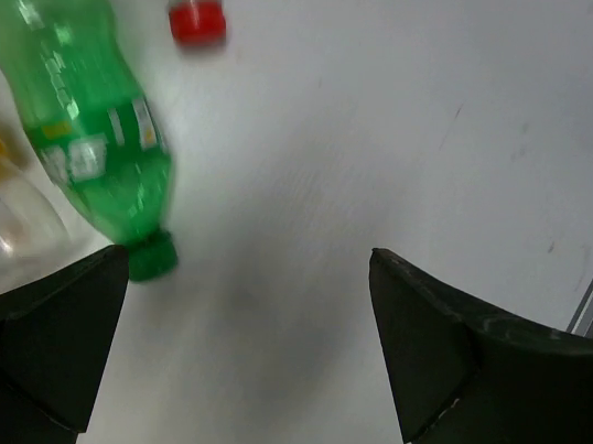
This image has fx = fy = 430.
In a vertically flipped version of this photo, is the green bottle at x=73, y=128 on the right or left?
Left.
Would the horizontal pixel coordinate of the centre be smaller than that of the green bottle at x=73, y=128?
No.
